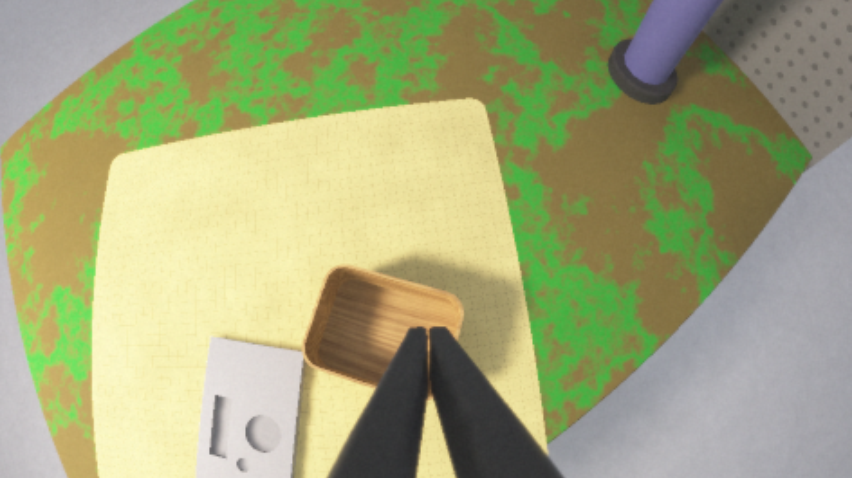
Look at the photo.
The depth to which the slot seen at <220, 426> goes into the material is 8 mm.
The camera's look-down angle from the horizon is 72 deg.
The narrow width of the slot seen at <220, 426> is 18 mm.
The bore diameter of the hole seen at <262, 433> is 35 mm.
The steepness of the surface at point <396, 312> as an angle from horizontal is 0 deg.
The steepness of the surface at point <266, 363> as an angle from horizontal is 0 deg.
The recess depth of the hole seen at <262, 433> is 6 mm.
